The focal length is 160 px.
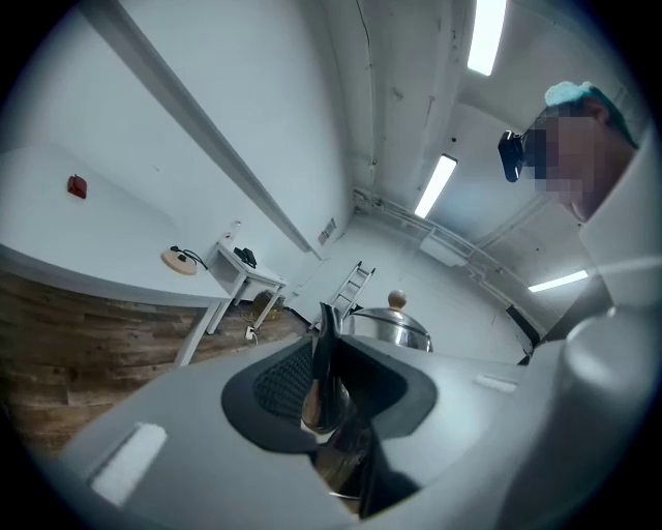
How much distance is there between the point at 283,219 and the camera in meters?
2.101

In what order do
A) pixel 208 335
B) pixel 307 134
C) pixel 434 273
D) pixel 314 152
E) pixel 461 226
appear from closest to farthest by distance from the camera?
pixel 208 335, pixel 307 134, pixel 314 152, pixel 461 226, pixel 434 273

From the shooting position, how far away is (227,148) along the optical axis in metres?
0.973

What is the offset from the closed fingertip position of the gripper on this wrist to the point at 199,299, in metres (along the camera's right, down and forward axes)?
(-0.440, 0.070, 0.311)

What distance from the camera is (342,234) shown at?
375.0 cm

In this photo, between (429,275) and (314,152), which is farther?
(429,275)

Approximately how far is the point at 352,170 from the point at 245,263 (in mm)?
2458

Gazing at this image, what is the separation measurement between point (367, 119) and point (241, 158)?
1695 mm

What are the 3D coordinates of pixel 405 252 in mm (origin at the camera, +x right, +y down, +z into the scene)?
(1736, -238, 3340)

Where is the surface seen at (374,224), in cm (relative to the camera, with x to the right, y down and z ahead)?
(111.0, -94.6, 369.0)

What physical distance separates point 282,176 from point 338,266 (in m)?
2.361

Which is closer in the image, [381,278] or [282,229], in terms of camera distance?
[282,229]

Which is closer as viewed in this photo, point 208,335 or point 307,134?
point 208,335

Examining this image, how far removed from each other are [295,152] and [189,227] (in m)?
1.266

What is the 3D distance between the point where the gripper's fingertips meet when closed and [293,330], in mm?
2733

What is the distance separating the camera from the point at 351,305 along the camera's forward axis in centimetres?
312.7

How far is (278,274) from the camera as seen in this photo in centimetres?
268.0

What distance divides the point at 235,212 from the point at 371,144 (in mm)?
1914

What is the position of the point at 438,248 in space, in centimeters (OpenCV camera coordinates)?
(212.9, -26.7, 270.4)

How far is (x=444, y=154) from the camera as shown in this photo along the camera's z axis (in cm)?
126.0

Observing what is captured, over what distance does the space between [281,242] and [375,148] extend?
6.499 ft

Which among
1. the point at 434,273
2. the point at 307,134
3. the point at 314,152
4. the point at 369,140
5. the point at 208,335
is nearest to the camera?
the point at 208,335

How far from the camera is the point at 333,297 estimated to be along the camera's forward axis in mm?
3320

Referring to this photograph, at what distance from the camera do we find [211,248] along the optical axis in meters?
1.358

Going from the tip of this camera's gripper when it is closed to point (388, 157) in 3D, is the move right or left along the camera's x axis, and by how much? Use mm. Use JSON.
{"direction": "right", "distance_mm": 953}

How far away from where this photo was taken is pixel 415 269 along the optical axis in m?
3.187

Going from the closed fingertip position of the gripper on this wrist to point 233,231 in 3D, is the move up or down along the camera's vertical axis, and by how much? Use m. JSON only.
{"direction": "up", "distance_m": 0.370}
